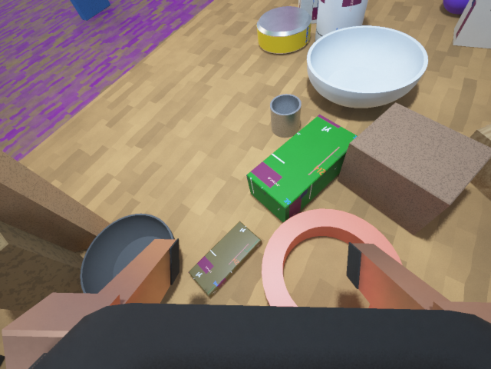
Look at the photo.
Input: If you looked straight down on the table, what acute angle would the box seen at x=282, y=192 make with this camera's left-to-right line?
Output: approx. 42 degrees
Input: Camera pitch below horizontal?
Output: approx. 57 degrees
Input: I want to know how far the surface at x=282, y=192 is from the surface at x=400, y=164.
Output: approx. 96 mm
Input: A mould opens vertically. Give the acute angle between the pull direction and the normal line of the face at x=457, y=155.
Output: approx. 0 degrees
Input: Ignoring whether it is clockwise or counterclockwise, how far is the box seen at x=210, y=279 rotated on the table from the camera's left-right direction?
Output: approx. 45 degrees
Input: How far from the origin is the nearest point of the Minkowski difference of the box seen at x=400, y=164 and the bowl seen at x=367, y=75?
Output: approx. 34 mm
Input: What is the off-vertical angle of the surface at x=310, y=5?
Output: approx. 0 degrees
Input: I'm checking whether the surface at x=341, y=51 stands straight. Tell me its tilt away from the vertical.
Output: approx. 36 degrees
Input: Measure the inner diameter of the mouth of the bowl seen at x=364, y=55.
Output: approx. 126 mm
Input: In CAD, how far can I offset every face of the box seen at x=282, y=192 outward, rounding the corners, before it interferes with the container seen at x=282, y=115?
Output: approx. 22 mm
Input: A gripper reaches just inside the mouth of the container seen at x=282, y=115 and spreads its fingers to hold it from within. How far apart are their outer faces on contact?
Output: approx. 31 mm
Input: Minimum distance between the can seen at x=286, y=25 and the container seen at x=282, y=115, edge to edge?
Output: approx. 136 mm
